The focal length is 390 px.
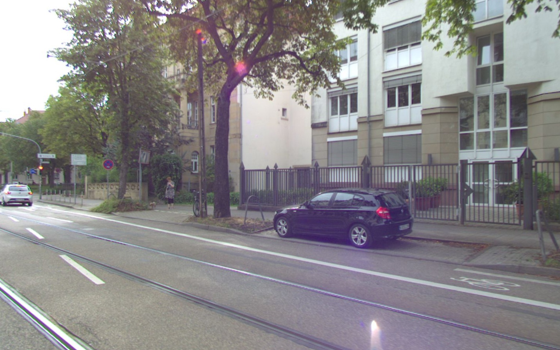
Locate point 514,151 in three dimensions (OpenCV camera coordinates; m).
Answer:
(10.38, -1.00, 17.36)

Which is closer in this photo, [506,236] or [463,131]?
[506,236]

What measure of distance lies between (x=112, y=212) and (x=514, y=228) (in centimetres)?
1830

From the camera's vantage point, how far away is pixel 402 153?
804 inches

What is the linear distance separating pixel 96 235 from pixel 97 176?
23429mm

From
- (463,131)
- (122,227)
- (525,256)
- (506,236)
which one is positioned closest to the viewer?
(525,256)

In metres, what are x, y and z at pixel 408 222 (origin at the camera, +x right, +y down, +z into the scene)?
(3.11, 1.13, 9.52)

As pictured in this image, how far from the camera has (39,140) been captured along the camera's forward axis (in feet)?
169

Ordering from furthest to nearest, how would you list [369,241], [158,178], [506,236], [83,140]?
[83,140]
[158,178]
[506,236]
[369,241]

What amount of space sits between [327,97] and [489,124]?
30.0ft

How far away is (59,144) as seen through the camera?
46.3 metres

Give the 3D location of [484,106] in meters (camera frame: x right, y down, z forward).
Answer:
(10.17, -3.33, 19.46)

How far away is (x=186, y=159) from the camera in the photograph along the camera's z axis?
3170cm

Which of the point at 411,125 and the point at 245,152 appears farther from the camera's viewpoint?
the point at 245,152

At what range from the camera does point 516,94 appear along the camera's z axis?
60.4 feet

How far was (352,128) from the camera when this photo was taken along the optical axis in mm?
22696

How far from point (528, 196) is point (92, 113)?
151 feet

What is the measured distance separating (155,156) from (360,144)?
14.7m

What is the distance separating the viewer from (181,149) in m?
31.4

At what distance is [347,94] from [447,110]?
5854mm

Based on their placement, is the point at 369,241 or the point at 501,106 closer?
the point at 369,241

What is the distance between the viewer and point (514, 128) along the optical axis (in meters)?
17.4

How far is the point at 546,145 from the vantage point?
52.6ft
